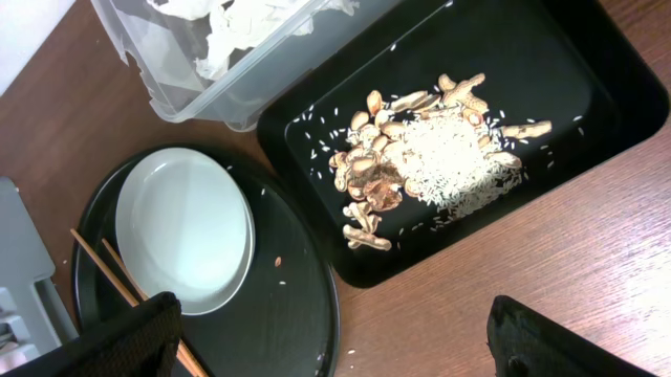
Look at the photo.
How far are the fingers' ends from the plate located at x=185, y=229?
34.9 cm
